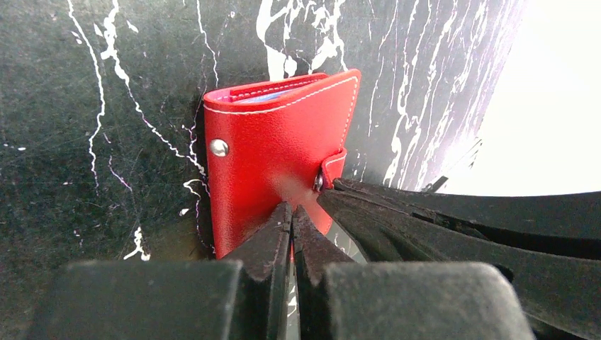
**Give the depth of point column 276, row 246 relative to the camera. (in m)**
Around 0.091 meters

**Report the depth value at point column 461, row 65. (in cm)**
Around 32.0 centimeters

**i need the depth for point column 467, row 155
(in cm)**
Around 57.6 centimeters

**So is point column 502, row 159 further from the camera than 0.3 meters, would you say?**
Yes

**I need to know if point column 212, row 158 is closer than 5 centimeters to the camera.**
No

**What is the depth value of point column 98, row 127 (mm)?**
Around 84 millimeters

